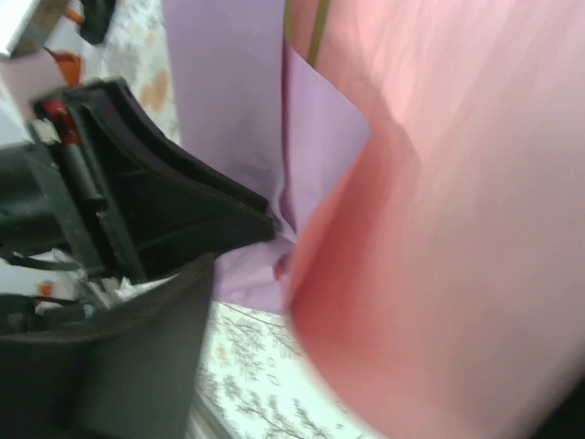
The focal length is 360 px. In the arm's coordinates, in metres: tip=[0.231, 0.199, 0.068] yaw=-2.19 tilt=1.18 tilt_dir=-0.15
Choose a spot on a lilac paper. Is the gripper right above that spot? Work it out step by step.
Lilac paper: pixel (234, 91)
Where the gripper would land: (368, 262)
Error right in the image ≈ -0.094 m
Error up in the image ≈ 0.117 m
Image right, in the arm's axes = (cos(yaw), sin(yaw)) = (cos(-2.19), sin(-2.19)) = (-0.580, -0.814)
Image up, in the arm's axes = (-sin(yaw), cos(yaw)) = (0.814, -0.580)
Move = error right × image right + error up × image up = -0.094 × (-0.580, -0.814) + 0.117 × (0.814, -0.580) = (0.150, 0.009) m
New position = tip + move = (0.231, 0.199) + (0.150, 0.009) = (0.381, 0.208) m
Distance to move = √(0.150² + 0.009²) = 0.150 m
Lined up (within 0.02 m)? 0.150 ≥ 0.02, so no
